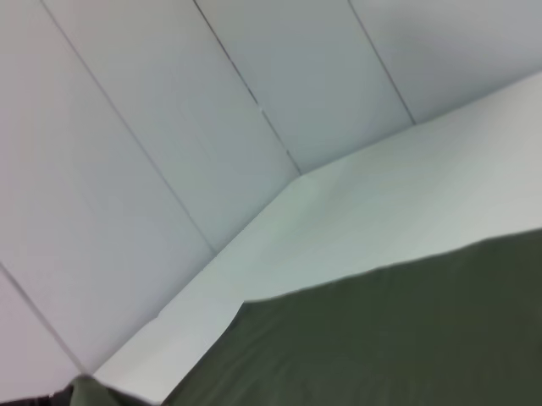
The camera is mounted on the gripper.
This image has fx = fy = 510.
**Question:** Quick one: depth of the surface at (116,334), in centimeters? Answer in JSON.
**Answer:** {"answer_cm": 103.5}

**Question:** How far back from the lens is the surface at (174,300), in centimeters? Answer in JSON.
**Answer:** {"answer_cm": 112.2}

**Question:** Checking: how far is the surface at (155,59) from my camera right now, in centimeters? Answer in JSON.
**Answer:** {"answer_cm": 122.1}

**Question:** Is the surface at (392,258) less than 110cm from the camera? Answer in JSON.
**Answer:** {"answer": true}

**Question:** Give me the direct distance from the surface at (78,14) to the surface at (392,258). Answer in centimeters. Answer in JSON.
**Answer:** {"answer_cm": 87.0}

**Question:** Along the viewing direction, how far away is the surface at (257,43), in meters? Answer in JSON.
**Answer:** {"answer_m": 1.304}

